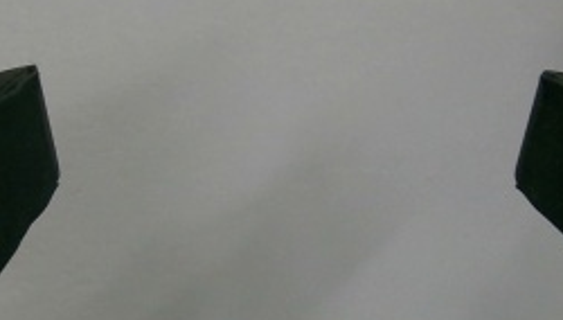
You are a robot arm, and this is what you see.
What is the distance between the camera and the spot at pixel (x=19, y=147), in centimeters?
7.8cm
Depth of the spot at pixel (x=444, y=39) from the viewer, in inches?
8.9in
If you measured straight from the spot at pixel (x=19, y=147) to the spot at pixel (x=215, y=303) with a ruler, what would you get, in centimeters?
9.4cm
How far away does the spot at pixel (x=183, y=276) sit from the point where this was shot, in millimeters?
159mm
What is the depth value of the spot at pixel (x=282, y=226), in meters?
0.172m
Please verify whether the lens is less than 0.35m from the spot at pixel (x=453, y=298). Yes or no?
Yes
